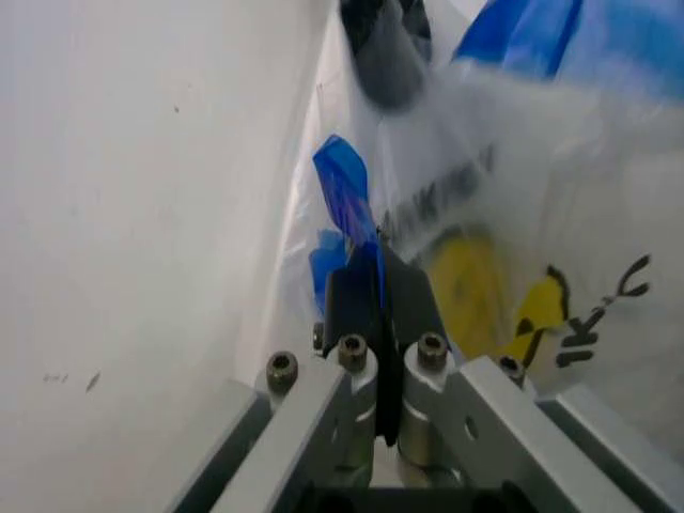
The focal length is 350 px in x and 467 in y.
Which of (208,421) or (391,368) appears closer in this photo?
(208,421)

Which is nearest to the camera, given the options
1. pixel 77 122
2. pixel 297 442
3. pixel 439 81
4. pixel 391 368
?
pixel 297 442

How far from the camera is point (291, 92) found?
8.88 inches

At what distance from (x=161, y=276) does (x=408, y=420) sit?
0.192 m

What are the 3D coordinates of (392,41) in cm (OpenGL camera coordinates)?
(3.3, 10.1, -21.5)

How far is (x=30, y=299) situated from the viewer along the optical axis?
20.3 centimetres

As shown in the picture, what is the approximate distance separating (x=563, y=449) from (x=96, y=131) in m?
0.233

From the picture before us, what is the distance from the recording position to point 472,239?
0.271 metres

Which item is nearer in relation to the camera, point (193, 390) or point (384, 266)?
point (384, 266)

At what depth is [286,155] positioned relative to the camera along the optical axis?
23.3 centimetres

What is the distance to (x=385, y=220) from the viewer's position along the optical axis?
23.5cm

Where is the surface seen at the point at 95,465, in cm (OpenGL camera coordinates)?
(-17.4, -11.0, -24.5)

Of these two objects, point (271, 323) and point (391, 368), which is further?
point (271, 323)

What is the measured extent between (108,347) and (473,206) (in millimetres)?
269

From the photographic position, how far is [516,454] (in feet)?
0.209

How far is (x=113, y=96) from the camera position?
19.1 centimetres

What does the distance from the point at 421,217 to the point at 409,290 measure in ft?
0.464

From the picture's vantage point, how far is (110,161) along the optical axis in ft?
0.653

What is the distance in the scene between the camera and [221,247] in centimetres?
23.7

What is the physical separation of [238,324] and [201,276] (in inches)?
1.51

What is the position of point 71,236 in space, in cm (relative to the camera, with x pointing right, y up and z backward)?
(-15.8, 1.0, -20.2)

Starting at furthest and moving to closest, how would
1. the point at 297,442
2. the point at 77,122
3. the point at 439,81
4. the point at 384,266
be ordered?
the point at 439,81, the point at 77,122, the point at 384,266, the point at 297,442

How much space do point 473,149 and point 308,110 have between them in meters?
0.127
